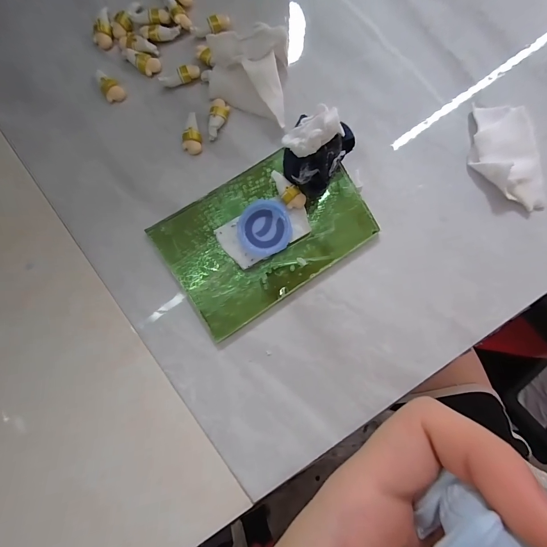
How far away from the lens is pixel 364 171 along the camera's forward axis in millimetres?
154

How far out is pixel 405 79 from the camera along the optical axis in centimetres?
15.5

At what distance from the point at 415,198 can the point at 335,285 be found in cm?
6.2

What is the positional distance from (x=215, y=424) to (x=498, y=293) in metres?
0.160

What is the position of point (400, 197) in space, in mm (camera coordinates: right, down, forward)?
(67, -40, 153)

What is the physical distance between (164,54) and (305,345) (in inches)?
6.86

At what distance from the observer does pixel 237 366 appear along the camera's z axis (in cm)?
15.1

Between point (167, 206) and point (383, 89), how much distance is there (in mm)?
132

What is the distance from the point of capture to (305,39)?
0.157 meters

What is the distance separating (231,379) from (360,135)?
14.7 centimetres

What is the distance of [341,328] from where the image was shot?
0.151m

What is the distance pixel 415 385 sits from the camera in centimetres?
14.7

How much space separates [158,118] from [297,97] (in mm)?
76

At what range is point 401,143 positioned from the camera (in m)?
0.155

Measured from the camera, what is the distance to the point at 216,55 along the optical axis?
0.146 m

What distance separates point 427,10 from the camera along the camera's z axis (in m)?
0.154

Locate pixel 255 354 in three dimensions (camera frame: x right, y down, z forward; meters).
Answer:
(-0.009, 0.042, 0.150)

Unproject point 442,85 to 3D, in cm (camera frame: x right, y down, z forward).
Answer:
(8.9, -10.0, 15.4)
